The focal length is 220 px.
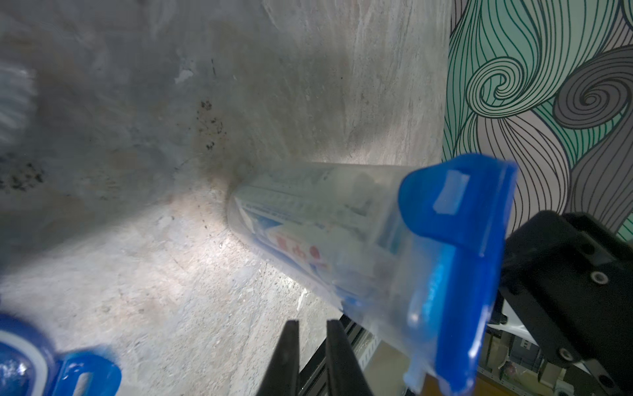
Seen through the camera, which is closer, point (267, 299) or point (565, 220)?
point (565, 220)

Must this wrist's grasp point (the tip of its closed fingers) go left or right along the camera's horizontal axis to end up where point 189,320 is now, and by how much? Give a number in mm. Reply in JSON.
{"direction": "left", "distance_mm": 85}

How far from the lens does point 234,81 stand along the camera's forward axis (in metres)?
0.15

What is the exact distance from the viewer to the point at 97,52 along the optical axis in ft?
0.34

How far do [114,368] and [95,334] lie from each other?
0.070 ft

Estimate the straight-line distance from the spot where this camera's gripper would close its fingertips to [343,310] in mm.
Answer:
15

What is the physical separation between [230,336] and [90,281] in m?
0.10

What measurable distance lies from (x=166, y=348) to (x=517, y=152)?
0.69 metres

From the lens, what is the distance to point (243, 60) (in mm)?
152

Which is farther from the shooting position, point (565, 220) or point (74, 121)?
point (565, 220)

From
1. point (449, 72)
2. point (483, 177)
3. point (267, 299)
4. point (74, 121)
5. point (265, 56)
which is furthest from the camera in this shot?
point (449, 72)

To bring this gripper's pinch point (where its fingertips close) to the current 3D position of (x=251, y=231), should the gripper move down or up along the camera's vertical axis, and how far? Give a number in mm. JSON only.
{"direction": "up", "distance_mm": 33}

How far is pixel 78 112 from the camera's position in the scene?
0.333ft

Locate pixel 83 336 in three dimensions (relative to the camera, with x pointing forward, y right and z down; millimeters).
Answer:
(115, -119, 65)

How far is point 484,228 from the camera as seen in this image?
0.199 ft

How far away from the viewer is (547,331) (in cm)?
14.8

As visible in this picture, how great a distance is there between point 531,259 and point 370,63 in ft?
0.77

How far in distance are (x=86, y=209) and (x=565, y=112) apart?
0.71 metres

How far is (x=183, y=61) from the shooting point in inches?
5.03

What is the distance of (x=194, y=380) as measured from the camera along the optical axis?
16.4 centimetres

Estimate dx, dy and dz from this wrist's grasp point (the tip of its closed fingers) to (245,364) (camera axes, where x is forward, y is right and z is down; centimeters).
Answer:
(10.1, -5.9, 8.4)

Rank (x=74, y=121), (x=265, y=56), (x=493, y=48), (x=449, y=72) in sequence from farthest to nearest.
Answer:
1. (x=449, y=72)
2. (x=493, y=48)
3. (x=265, y=56)
4. (x=74, y=121)

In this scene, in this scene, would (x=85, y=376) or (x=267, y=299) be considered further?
(x=267, y=299)

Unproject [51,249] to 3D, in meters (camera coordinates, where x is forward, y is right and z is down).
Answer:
(0.102, -0.120, 0.020)

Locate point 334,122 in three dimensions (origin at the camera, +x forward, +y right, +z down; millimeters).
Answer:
(232, 23, -78)

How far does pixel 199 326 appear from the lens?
6.31 inches

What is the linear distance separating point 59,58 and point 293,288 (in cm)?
21.1
